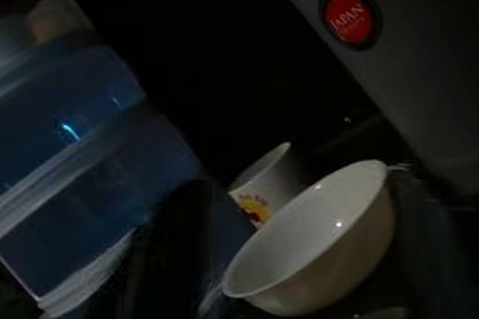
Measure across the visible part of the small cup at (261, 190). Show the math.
True span ~ 8.1 cm
Opposite edges: (240, 208), (298, 160)
Span in the image = sqrt((298 - 240)**2 + (208 - 160)**2) = 75 px
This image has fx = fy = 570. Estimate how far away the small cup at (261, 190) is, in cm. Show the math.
Depth = focal length * true span / span in the image = 570 * 8.1 / 75 = 61.6 cm
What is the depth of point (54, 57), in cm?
60.2
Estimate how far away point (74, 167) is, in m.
0.575
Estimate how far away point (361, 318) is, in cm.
37.7
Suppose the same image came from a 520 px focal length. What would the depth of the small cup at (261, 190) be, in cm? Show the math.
Depth = focal length * true span / span in the image = 520 * 8.1 / 75 = 56.2 cm
